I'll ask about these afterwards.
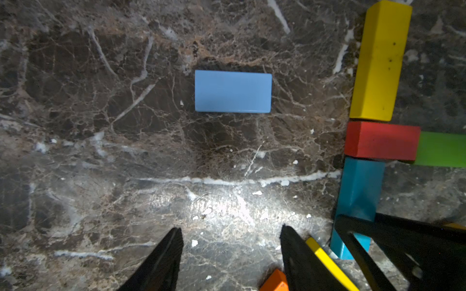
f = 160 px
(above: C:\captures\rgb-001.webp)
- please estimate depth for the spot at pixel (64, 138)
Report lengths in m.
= 0.131
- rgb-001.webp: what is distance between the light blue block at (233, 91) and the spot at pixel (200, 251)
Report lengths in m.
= 0.139
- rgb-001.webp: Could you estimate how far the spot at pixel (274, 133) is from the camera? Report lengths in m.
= 0.149
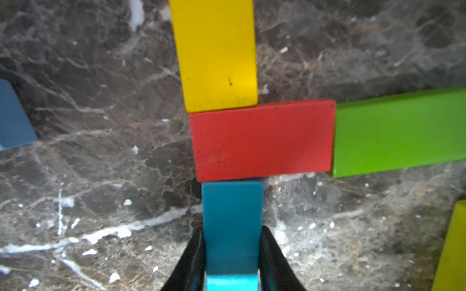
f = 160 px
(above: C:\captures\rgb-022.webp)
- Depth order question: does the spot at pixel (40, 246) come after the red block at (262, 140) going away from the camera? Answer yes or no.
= yes
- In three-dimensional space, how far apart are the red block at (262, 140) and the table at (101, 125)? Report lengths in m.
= 0.080
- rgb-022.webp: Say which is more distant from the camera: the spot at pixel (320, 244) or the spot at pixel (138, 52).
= spot at pixel (320, 244)
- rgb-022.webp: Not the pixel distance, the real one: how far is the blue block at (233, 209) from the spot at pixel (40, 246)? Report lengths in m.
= 0.125
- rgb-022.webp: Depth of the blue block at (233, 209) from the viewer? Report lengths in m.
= 0.077
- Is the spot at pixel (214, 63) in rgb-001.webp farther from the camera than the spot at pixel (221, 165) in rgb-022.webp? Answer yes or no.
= yes
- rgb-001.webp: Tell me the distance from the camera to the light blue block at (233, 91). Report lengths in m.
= 0.127
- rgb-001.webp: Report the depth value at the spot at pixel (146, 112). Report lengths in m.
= 0.136
